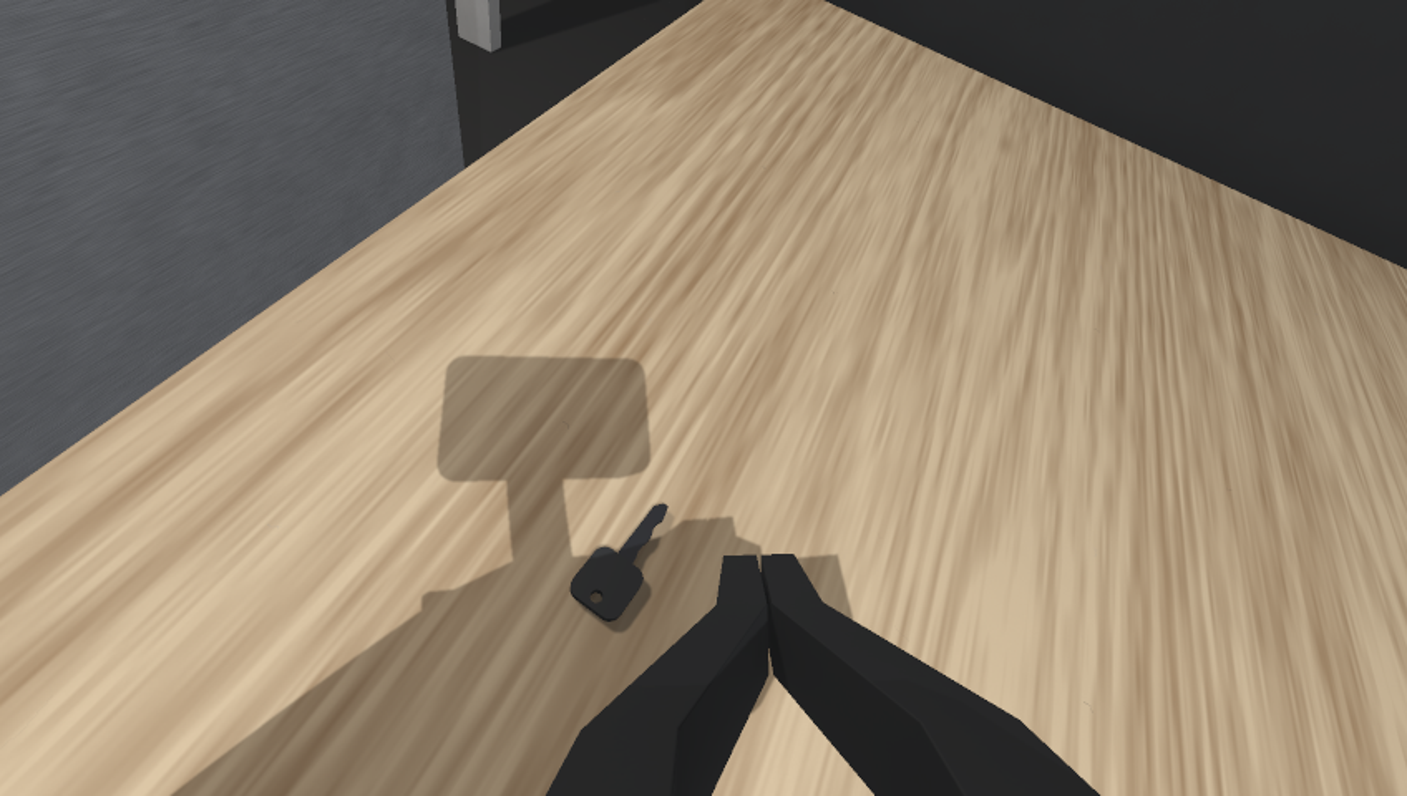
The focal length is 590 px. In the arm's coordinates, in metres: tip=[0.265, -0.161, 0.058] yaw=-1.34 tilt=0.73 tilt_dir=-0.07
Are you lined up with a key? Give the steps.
Key: pixel (614, 571)
Spot straight below the gripper: (709, 634)
Error right in the image: about -0.032 m
Error up in the image: about 0.018 m
Image right, in the arm's axes = (cos(yaw), sin(yaw)) = (cos(-1.34), sin(-1.34)) = (0.229, -0.973)
Image up, in the arm's axes = (-sin(yaw), cos(yaw)) = (0.973, 0.229)
Move = error right * image right + error up * image up = -0.032 * (0.229, -0.973) + 0.018 * (0.973, 0.229) = (0.010, 0.035) m
New position = tip + move = (0.265, -0.161) + (0.010, 0.035) = (0.275, -0.126) m
Length of the move = sqrt(0.010^2 + 0.035^2) = 0.036 m
Lined up (within 0.02 m)? 0.036 >= 0.02, so no
